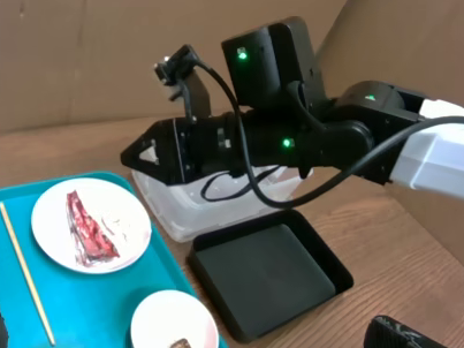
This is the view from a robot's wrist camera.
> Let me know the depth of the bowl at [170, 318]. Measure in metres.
I'd say 0.528 m.
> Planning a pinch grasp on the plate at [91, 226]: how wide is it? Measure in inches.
Just about 7.3 in.
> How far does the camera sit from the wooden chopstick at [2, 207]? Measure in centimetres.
Roughly 58.0 cm.
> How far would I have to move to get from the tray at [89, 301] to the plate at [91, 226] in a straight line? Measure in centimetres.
~12.4 cm
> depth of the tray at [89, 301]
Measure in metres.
It's 0.529 m away.
